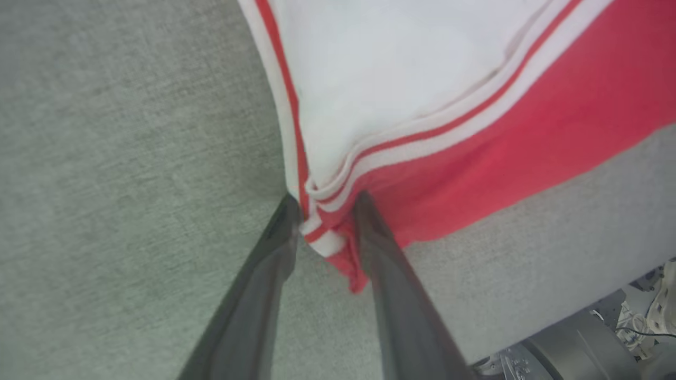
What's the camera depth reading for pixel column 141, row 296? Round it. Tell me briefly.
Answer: 10 centimetres.
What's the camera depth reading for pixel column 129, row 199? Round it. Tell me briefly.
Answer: 8 centimetres.
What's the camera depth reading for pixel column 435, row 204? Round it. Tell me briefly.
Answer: 10 centimetres.
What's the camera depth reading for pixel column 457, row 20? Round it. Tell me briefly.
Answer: 8 centimetres.
